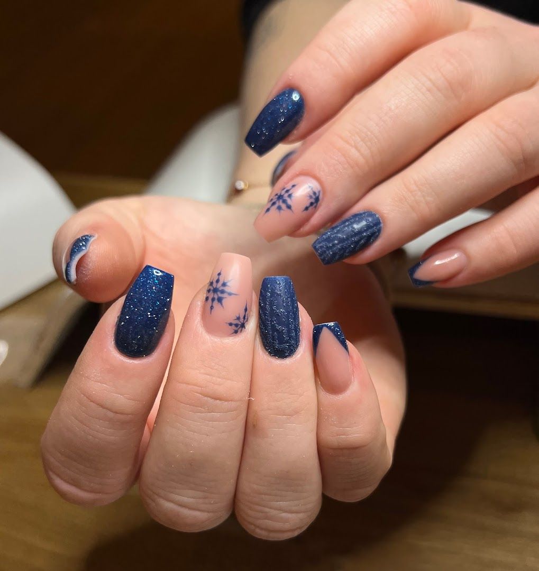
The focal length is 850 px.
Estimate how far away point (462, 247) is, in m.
0.198
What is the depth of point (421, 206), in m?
0.192
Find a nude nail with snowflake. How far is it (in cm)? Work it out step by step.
Position in the image: (228, 296)
Opposite edges: (221, 336), (236, 254)
Span in the image = sqrt((236 - 221)**2 + (336 - 254)**2) = 83 px
Physical span ~ 1.8 cm
Distance from the camera = focal length * physical span / span in the image = 850 * 1.8 / 83 = 18.4 cm
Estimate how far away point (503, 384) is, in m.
0.230
